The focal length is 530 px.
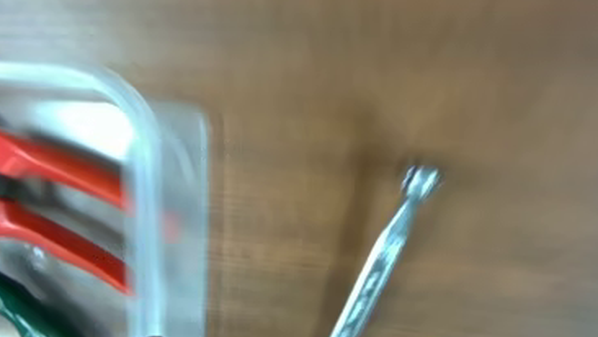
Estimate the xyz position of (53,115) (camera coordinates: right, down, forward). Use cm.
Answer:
(-11.8, -2.6, 25.4)

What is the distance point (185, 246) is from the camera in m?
0.25

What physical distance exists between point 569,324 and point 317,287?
113 mm

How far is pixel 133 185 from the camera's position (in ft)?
0.83

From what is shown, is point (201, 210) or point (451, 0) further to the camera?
point (201, 210)

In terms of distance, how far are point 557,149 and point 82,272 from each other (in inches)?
9.02

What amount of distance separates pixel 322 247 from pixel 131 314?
10.2cm

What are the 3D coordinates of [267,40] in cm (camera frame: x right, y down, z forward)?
(-1.4, -5.7, 23.7)

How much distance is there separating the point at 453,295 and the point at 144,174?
0.15 meters

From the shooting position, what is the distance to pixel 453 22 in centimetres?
22.6

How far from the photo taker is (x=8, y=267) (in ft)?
0.87

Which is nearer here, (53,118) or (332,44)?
(332,44)

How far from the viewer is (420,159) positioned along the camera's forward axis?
0.23 meters

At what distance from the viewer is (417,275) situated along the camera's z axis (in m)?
0.24

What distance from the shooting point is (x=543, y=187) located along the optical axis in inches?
9.04

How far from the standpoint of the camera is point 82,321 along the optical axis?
265 mm

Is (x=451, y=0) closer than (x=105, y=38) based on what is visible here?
Yes

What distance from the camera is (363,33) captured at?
9.12 inches

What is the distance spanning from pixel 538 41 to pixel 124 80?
0.605 feet

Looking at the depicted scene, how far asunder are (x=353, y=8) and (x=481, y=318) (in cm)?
14.9

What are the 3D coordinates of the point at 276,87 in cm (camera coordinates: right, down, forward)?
(-1.0, -3.6, 23.9)
